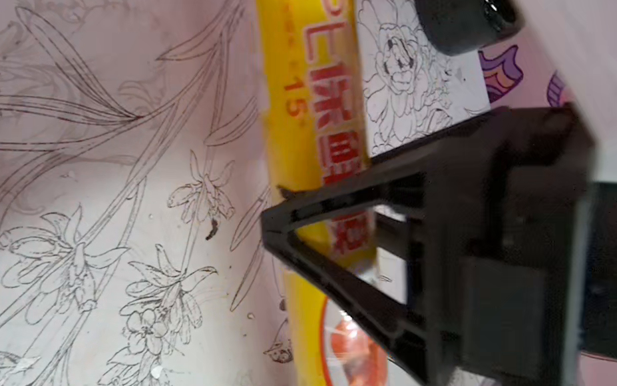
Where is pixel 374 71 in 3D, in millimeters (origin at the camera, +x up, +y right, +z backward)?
(77, 41, -324)

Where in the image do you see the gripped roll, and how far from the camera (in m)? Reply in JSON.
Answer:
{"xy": [320, 97], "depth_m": 0.157}

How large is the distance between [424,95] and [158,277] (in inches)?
10.21

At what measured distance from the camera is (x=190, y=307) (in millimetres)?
203

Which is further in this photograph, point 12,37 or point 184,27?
point 184,27

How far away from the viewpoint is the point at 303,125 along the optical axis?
158 millimetres

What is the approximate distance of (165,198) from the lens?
0.648 feet

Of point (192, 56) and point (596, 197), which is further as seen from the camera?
point (192, 56)

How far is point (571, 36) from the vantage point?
0.365ft

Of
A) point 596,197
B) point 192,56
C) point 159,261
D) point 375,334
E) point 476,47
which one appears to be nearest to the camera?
point 596,197

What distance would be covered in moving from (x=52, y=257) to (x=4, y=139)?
4.5cm

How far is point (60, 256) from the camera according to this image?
0.162 metres

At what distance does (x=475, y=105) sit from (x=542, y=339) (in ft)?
1.167

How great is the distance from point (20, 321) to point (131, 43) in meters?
0.118

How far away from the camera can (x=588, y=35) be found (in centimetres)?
11.4

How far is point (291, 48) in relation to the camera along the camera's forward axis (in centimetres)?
15.3

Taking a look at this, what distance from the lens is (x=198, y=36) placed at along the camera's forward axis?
21.7cm

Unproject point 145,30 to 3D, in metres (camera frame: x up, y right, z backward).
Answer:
(0.069, -0.075, -0.196)
